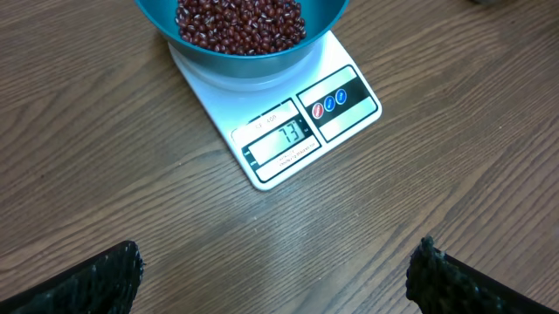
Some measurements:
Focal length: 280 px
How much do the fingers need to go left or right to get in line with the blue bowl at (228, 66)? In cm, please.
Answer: 3.8 centimeters left
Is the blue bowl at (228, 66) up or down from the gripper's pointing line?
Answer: up
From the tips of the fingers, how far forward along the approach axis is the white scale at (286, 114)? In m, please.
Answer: 0.188 meters
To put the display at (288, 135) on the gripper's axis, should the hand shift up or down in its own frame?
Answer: down
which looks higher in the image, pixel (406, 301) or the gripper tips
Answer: the gripper tips
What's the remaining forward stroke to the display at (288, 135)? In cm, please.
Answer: 17.7 centimeters
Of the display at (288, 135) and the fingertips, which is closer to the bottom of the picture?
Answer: the fingertips
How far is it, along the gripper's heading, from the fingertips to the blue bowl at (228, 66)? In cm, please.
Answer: 14.6 centimeters
